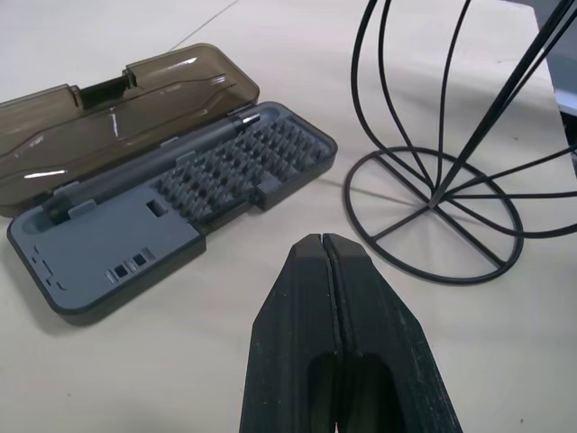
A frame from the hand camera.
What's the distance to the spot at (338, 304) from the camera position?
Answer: 6.6 cm
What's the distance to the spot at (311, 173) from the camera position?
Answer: 25.6 cm
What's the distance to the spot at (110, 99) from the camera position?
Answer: 26.9 cm
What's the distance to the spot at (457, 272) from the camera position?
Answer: 22.3 cm
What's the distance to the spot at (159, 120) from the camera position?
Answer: 26.6 cm
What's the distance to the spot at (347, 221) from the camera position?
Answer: 24.2 cm
